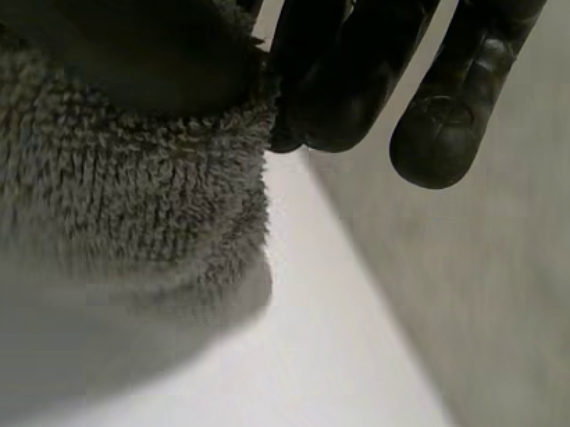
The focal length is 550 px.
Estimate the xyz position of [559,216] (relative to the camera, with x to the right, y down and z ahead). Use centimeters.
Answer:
(28.0, 0.2, 57.0)

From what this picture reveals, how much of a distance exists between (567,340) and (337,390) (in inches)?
11.24

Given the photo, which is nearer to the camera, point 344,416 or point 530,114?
point 344,416

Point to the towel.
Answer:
[96, 187]

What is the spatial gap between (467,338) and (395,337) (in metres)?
0.077

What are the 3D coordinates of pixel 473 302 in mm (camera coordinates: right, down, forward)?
(204, 96, 607)

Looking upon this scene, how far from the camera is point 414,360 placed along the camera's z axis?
63.1cm

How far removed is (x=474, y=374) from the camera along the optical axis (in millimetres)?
610

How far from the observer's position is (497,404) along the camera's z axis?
603 millimetres

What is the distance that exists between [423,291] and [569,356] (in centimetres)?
15.5

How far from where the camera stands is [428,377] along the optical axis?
0.629 meters

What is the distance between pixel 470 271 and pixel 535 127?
167 mm

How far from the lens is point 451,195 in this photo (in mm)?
611

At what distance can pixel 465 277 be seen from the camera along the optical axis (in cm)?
60.9

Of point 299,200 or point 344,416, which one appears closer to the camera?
point 344,416

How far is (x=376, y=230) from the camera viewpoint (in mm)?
646

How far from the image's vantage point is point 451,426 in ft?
2.036
